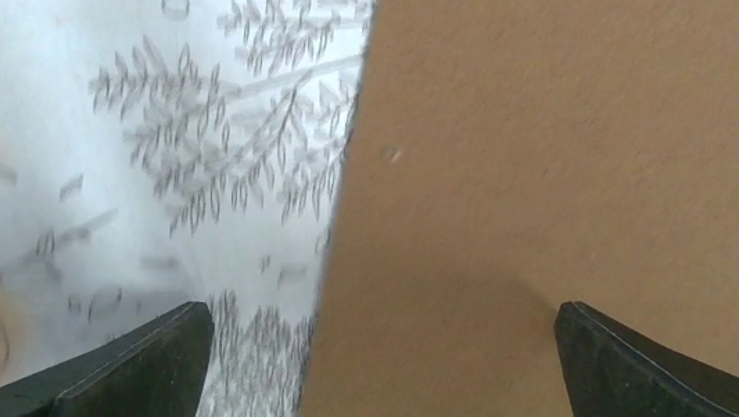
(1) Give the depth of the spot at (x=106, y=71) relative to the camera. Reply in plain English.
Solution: The camera sees the spot at (x=106, y=71) at a depth of 14.1 cm.
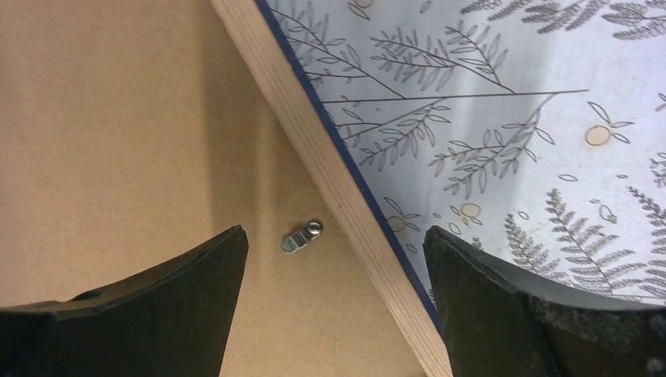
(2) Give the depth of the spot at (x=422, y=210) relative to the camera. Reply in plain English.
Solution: The camera sees the spot at (x=422, y=210) at a depth of 15.5 cm.
